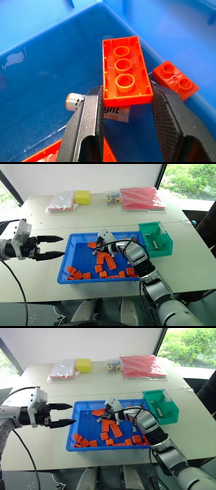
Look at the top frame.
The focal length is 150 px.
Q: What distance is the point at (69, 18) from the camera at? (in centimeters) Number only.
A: 18
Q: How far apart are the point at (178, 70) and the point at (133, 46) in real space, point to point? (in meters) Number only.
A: 0.04
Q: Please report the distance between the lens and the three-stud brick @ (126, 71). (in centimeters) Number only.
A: 10
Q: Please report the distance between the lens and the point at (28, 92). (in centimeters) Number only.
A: 15
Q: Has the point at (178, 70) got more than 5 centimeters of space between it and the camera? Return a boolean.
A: true
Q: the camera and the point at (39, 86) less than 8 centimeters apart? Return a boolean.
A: false
